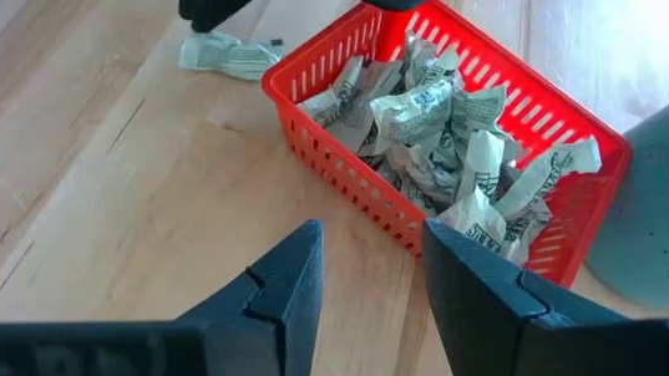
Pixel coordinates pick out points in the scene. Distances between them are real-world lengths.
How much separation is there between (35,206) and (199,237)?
0.07 m

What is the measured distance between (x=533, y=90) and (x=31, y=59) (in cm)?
26.2

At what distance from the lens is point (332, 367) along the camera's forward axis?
0.593ft

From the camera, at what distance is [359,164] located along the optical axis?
6.38 inches

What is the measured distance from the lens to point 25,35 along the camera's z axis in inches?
8.53

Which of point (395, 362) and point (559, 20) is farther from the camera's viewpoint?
point (559, 20)

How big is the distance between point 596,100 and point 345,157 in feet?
0.75

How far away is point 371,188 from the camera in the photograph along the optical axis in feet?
0.56

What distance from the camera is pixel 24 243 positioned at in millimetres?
177

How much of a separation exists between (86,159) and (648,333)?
219mm

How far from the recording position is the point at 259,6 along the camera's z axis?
25.7 centimetres

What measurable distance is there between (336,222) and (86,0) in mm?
195

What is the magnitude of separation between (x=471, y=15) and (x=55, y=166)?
28.2 cm

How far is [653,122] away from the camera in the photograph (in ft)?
0.62

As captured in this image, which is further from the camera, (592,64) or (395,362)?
(592,64)

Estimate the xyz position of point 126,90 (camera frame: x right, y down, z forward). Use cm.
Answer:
(-11.1, -5.2, 21.5)

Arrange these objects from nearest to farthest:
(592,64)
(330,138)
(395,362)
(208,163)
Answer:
(330,138), (395,362), (208,163), (592,64)

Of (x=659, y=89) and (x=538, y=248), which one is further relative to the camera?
(x=659, y=89)

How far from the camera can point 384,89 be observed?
0.21 metres

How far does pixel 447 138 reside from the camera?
206 mm

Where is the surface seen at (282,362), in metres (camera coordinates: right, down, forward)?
(-0.008, 0.025, 0.060)

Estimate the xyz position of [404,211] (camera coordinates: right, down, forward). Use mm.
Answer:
(28, 9, 163)

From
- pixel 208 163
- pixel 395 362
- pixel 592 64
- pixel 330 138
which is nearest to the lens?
pixel 330 138
